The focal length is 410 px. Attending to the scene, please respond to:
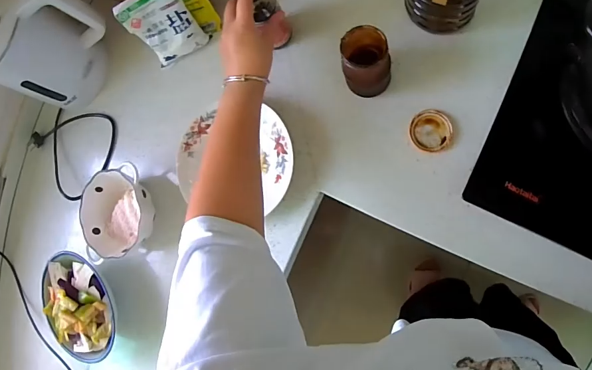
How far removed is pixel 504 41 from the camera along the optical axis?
504 millimetres

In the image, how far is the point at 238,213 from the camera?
0.378 metres

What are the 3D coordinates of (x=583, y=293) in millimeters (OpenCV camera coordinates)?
(392, 159, 454)

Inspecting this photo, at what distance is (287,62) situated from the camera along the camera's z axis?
1.908 ft

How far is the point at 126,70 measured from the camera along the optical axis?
65.0 cm

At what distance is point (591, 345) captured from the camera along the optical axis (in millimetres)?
1044

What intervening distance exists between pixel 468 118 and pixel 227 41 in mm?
327

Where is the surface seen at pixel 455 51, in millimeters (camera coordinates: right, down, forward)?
(217, -191, 523)

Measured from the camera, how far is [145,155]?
2.064 ft

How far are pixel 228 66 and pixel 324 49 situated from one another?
167mm

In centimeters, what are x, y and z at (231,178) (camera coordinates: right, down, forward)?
(-6.2, -0.6, 39.3)

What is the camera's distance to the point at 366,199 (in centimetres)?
54.2

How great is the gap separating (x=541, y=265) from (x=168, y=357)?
47.2 cm

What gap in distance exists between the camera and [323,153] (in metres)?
0.560

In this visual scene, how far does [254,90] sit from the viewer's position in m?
0.452

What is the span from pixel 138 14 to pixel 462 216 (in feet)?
1.750
